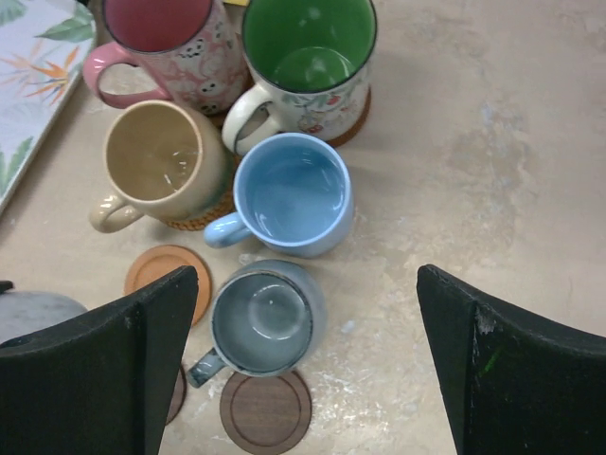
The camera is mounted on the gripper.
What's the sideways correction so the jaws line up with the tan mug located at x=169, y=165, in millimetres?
137 millimetres to the left
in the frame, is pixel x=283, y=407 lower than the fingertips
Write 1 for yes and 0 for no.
1
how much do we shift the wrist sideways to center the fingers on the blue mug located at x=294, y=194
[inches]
0.5 inches to the left
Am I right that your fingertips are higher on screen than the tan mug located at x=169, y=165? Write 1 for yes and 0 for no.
0
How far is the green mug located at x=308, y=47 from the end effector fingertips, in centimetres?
29.1 centimetres
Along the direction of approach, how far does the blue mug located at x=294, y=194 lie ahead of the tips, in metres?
0.180 metres
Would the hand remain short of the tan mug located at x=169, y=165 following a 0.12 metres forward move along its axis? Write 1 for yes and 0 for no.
1
